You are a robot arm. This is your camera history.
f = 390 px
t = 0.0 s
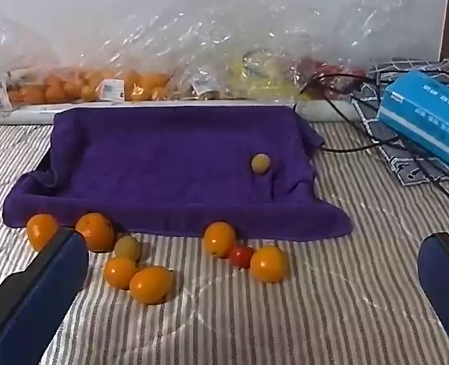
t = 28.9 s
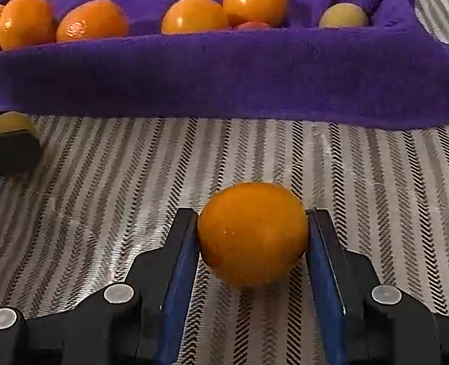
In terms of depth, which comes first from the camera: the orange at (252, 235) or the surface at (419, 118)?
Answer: The orange at (252, 235).
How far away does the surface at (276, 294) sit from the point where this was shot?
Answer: 12.6 cm.
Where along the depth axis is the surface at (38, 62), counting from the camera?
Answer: 17.5 cm.
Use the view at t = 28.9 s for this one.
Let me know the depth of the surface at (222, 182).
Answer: 15.5 cm.
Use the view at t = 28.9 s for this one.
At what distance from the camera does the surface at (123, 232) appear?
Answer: 15.1 cm.
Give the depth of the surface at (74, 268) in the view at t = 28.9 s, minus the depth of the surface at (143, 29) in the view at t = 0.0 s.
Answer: -47.6 cm.
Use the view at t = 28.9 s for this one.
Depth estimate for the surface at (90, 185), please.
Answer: 16.7 cm.
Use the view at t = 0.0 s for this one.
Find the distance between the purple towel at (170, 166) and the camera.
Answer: 50.8 cm.
